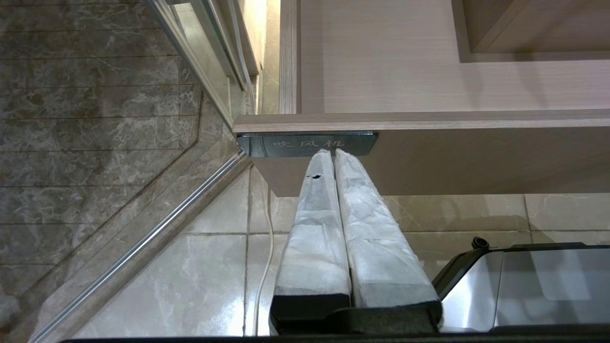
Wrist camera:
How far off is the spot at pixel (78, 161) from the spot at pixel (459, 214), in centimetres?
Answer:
75.6 cm.
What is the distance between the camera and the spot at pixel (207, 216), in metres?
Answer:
0.595 m.
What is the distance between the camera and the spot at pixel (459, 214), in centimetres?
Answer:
61.5 cm.
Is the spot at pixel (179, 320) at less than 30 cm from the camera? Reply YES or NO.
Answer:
NO.
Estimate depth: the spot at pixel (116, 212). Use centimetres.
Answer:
56.6 cm.
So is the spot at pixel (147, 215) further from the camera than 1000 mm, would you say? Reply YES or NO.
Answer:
NO.
